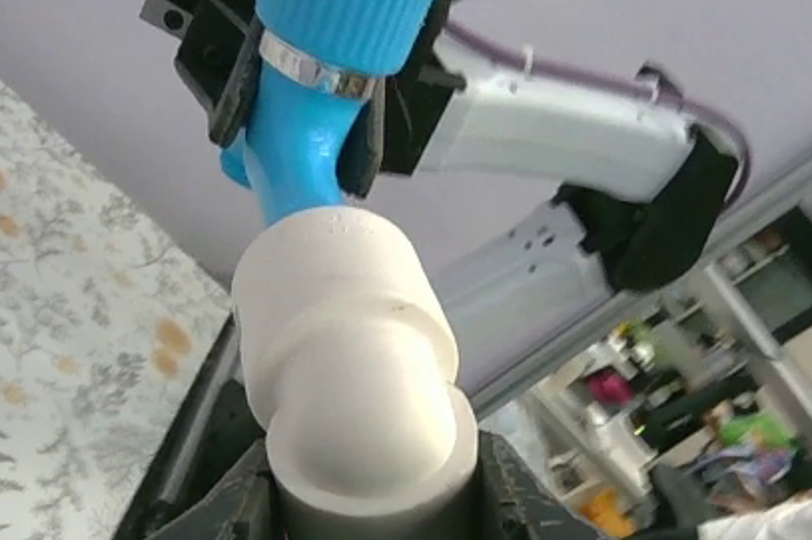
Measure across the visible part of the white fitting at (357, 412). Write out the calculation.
Actual size ≈ 3.1 cm
Opposite edges: (266, 438), (454, 386)
Size in the image = √((454 - 266)² + (438 - 386)²) = 195 px
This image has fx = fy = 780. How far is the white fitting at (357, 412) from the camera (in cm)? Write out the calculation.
Distance = focal length · actual size / size in the image = 780 · 3.1 / 195 = 12.4 cm
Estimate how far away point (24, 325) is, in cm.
56.3
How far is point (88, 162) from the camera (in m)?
0.775
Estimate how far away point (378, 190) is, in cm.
84.7
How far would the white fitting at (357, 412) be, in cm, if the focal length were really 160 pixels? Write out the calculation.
Distance = focal length · actual size / size in the image = 160 · 3.1 / 195 = 2.5 cm
